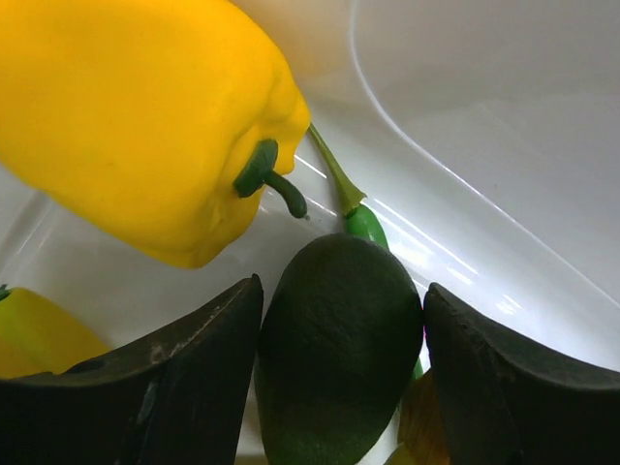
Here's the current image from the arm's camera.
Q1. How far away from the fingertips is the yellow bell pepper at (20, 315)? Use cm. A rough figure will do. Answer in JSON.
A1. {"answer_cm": 10}

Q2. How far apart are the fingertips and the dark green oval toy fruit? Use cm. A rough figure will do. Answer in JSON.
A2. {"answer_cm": 3}

